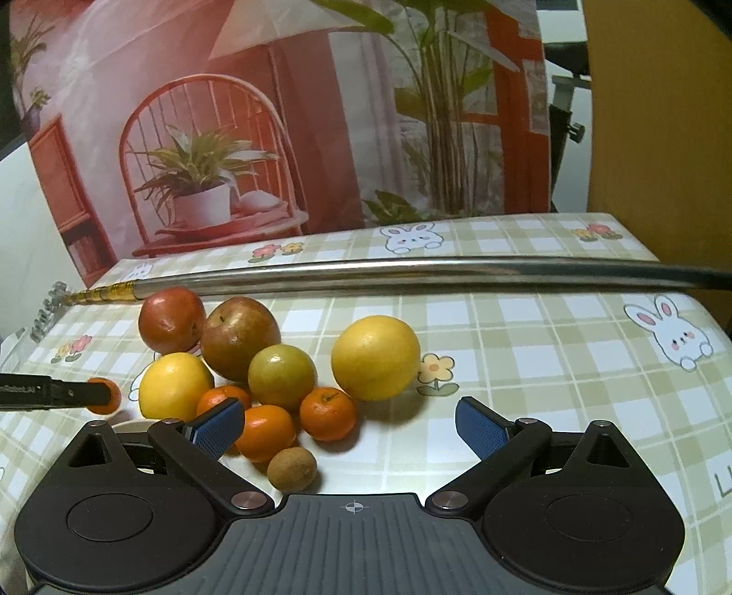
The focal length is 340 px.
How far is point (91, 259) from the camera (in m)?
0.769
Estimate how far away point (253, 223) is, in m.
0.706
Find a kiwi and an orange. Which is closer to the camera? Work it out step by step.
Kiwi: pixel (293, 467), depth ≈ 18.2 cm
Orange: pixel (326, 410), depth ≈ 20.8 cm
Compare the depths: 18.2 < 20.8
Closer to the camera: kiwi
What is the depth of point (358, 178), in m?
0.635
